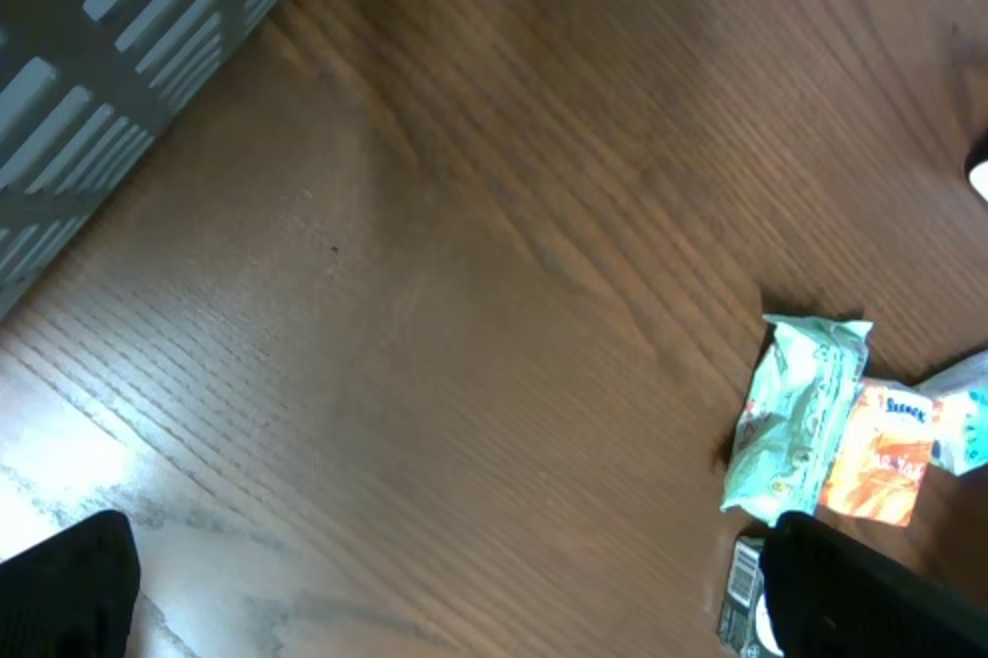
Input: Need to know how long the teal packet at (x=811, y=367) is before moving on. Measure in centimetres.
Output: Maybe 10.9 cm.
